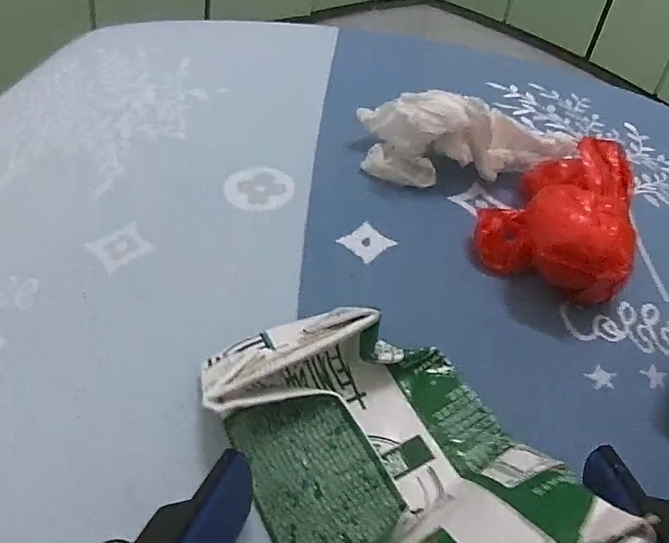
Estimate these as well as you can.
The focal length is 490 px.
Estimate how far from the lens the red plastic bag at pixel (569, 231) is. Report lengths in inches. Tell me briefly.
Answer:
About 6.3 inches from the camera.
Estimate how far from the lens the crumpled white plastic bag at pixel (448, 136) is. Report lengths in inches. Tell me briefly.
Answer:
About 8.3 inches from the camera.
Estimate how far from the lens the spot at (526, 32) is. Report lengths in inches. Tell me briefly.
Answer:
About 79.9 inches from the camera.
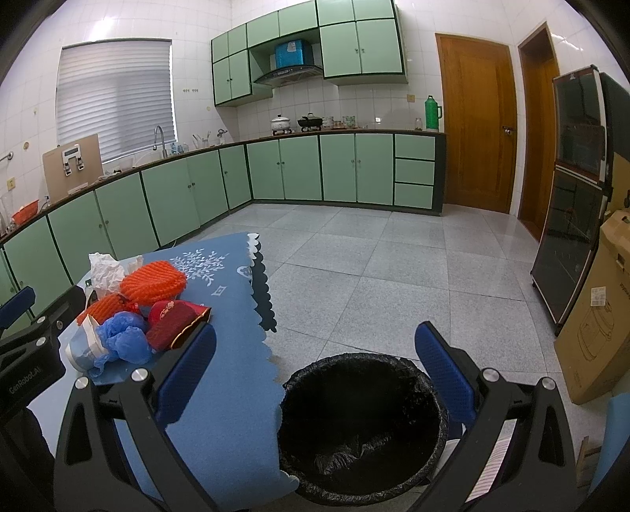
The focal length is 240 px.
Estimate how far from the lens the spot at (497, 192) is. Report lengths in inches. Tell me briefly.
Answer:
About 80.2 inches from the camera.
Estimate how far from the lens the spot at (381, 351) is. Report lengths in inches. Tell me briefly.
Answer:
About 33.0 inches from the camera.
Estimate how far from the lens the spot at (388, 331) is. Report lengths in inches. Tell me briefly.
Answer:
About 36.4 inches from the camera.
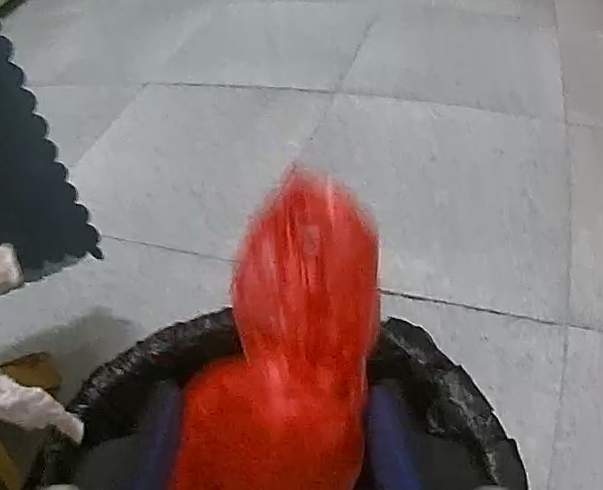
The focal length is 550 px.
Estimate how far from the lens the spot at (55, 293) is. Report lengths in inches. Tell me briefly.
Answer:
About 33.5 inches from the camera.
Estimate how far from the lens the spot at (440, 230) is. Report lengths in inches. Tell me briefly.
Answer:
About 32.8 inches from the camera.
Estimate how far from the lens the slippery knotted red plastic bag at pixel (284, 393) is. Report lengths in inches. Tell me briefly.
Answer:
About 4.2 inches from the camera.
